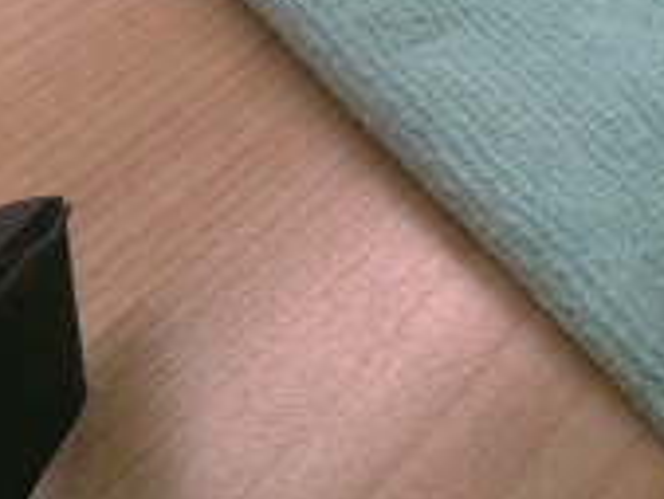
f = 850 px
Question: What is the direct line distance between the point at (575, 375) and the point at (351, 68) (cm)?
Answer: Approximately 4.9 centimetres.

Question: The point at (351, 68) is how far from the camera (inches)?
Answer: 4.5 inches, roughly.

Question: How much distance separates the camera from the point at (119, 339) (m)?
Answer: About 0.110 metres from the camera.

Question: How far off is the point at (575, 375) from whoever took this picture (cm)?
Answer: I'd say 10.3 centimetres.

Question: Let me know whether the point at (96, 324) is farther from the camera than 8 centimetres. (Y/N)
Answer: Y.

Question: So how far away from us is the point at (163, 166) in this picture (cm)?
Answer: Somewhere near 12.0 centimetres.

